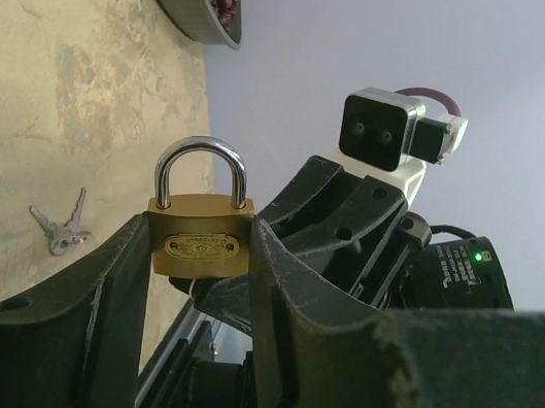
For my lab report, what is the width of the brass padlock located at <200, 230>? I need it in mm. around 36 mm
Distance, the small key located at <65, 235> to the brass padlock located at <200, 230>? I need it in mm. around 169 mm
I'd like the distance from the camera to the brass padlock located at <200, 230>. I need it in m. around 0.138 m
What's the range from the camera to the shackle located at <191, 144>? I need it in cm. around 13.2 cm
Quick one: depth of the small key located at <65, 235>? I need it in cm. around 27.2 cm
